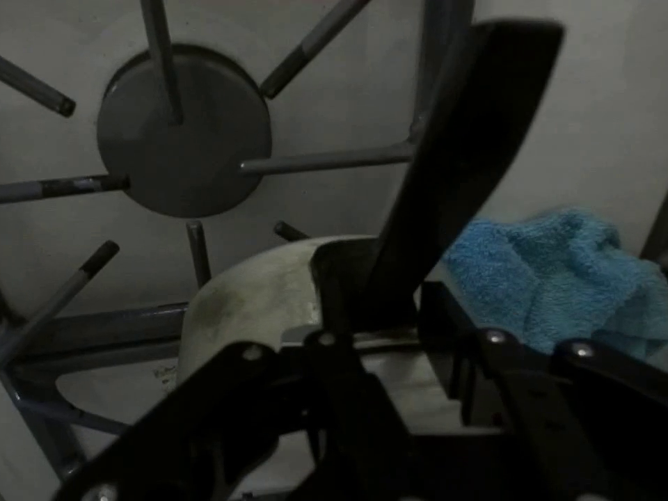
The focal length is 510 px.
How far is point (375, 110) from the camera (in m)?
0.260
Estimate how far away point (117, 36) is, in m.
0.233
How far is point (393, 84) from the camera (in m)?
0.253
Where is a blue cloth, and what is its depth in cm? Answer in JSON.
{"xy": [554, 286], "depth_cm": 29.7}
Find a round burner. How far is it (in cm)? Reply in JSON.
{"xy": [180, 161], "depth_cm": 24.7}
